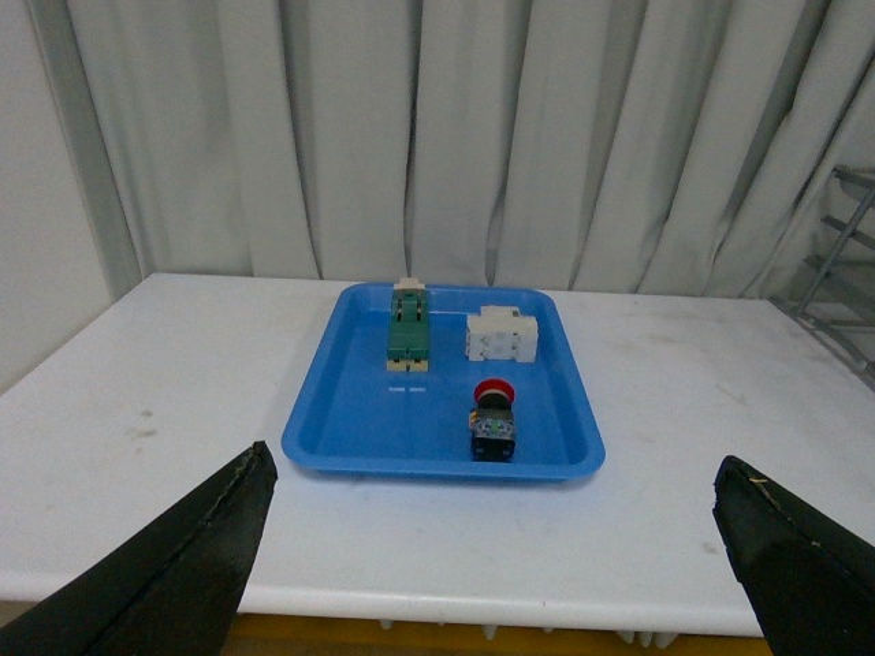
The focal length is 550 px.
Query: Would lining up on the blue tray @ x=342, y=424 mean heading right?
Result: No
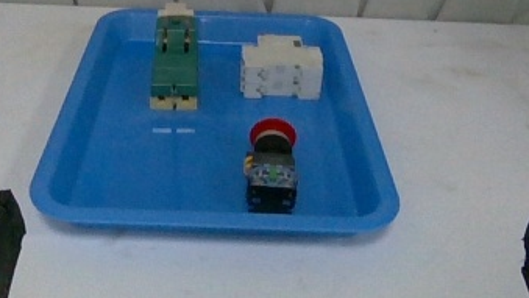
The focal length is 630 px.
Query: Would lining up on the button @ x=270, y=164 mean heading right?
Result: Yes
